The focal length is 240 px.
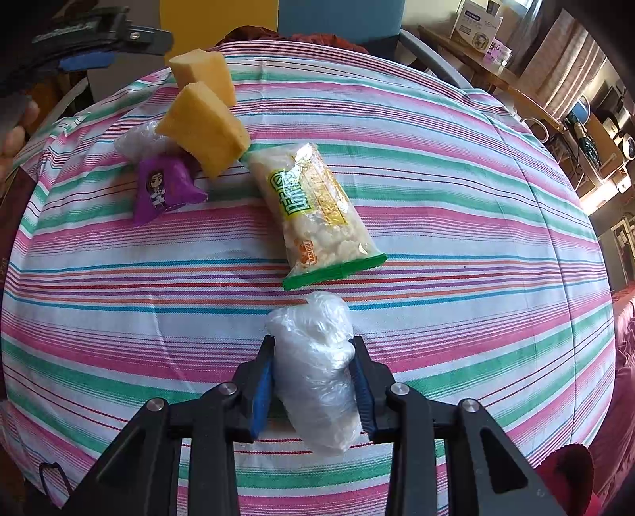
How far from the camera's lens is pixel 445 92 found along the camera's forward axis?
0.870ft

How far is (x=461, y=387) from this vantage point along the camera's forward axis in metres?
0.122

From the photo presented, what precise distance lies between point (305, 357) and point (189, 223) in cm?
11.7

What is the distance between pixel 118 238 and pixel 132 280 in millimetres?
41

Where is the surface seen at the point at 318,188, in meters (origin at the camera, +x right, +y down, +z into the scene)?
(0.004, -0.051, 0.134)

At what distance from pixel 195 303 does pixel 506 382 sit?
219mm

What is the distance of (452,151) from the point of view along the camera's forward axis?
0.641 ft

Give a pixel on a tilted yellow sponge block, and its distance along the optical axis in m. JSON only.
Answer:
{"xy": [206, 127], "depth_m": 0.115}

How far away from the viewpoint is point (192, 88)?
9.5cm

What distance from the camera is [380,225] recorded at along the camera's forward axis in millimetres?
156

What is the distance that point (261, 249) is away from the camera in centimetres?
14.4

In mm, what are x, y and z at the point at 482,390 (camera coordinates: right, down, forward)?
(114, 76, 121)

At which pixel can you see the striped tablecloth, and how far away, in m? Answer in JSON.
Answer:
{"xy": [457, 222], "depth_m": 0.164}

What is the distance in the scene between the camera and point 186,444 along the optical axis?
99 mm

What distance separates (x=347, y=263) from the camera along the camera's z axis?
130mm

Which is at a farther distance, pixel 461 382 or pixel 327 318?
pixel 461 382

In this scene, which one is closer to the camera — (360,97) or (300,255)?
(300,255)

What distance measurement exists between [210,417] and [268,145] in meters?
0.186
